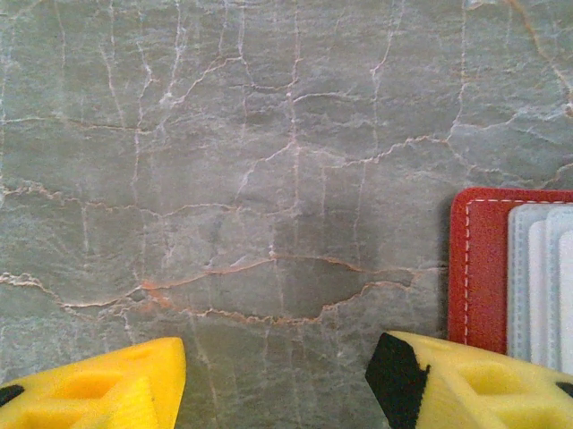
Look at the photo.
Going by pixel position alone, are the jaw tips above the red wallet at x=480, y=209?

Nope

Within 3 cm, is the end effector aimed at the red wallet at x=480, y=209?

Nope

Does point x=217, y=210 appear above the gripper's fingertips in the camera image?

Yep

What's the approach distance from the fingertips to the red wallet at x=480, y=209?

1.0 cm

